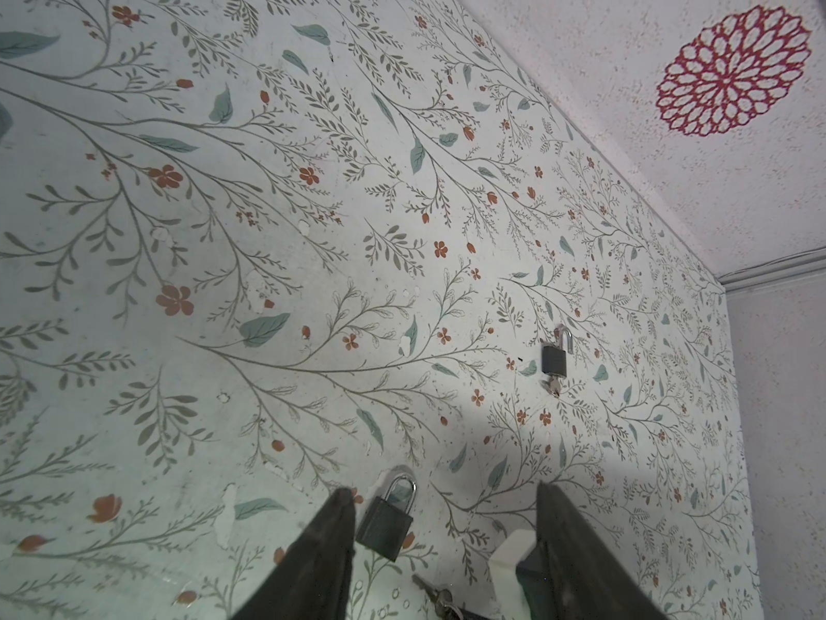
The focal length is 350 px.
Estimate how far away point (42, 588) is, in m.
0.157
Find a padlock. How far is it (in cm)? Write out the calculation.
Location: (384, 526)
Opposite edges: (370, 504), (411, 522)
Size in pixels = sqrt((411 - 370)**2 + (522 - 504)**2) = 45 px
True size ~ 3.3 cm
Depth = focal length * true size / size in pixels = 350 * 3.3 / 45 = 25.7 cm
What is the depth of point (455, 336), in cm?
32.2
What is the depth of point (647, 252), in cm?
59.7
